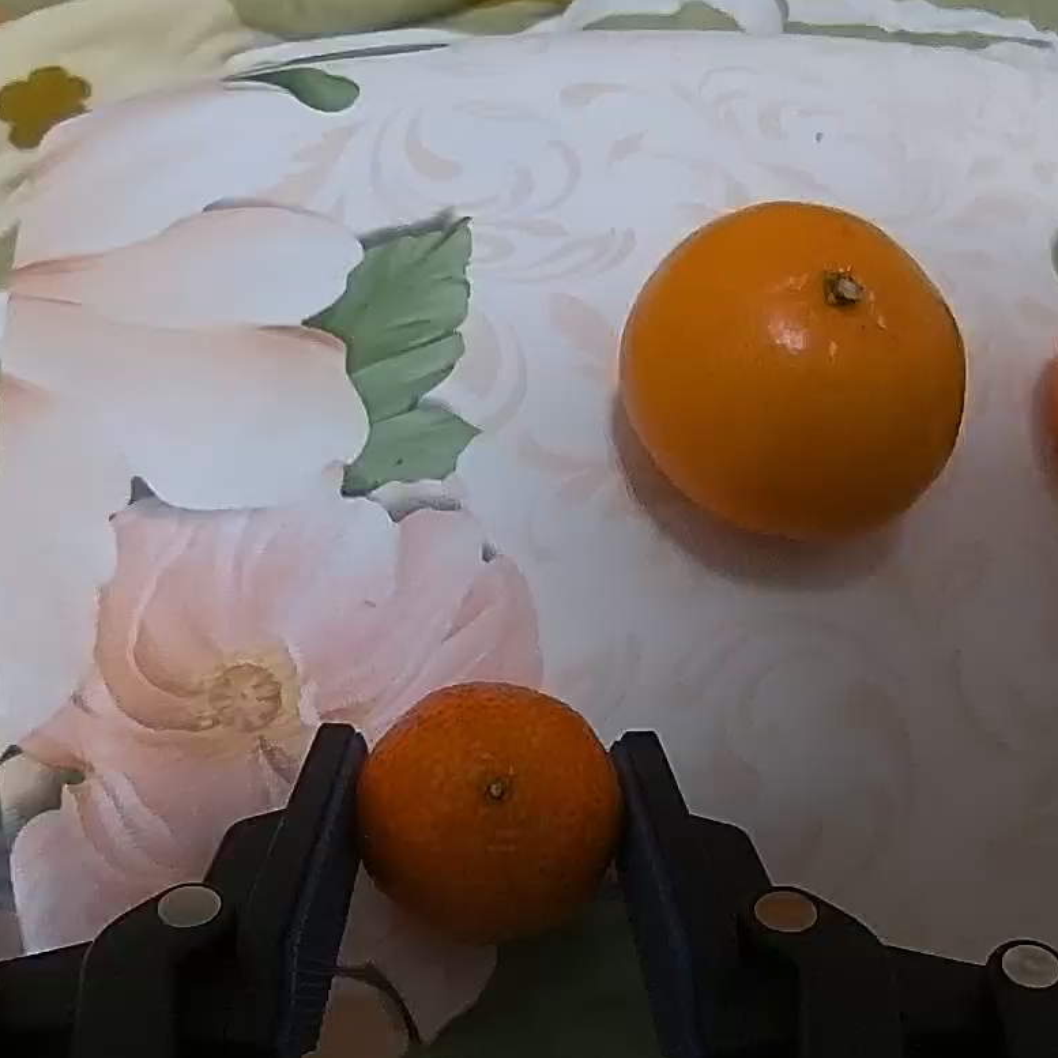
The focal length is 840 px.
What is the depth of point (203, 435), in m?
0.151
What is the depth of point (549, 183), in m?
0.184
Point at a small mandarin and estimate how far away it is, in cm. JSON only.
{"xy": [490, 829], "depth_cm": 9.5}
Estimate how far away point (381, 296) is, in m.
0.167
